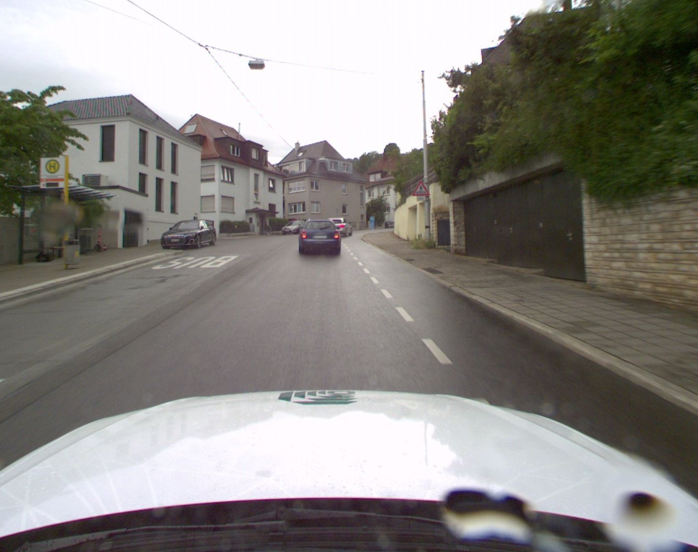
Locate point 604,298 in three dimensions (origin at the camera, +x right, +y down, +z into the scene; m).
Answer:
(4.11, 0.30, 8.12)

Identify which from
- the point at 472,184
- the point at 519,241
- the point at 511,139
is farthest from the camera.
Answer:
the point at 472,184

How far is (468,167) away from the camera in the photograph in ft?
58.3

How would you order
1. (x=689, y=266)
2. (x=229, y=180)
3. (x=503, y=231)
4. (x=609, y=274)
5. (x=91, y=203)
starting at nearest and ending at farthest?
(x=689, y=266)
(x=609, y=274)
(x=503, y=231)
(x=91, y=203)
(x=229, y=180)

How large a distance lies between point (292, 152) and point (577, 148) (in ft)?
224

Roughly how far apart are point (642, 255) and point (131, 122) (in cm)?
2836

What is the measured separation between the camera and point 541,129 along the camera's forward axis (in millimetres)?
9569

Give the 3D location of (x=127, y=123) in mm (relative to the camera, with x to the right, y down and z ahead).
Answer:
(-13901, -9397, 27315)

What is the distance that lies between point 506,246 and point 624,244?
20.6ft

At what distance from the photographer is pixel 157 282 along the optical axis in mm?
11302

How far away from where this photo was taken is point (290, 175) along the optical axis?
67563mm

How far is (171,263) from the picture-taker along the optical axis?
1564 cm

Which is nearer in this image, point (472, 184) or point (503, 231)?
point (503, 231)

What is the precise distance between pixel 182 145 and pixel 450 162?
25.1m

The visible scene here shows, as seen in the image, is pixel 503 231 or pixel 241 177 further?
pixel 241 177

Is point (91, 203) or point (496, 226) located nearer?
point (496, 226)

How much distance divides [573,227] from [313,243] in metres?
9.64

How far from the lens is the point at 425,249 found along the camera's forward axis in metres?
20.8

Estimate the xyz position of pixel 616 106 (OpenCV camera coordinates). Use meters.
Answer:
(4.70, -3.00, 8.40)

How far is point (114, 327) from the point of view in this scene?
6.55 m

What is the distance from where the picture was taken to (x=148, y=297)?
359 inches

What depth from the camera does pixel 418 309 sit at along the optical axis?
787cm

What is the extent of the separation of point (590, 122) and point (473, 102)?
17.8 ft
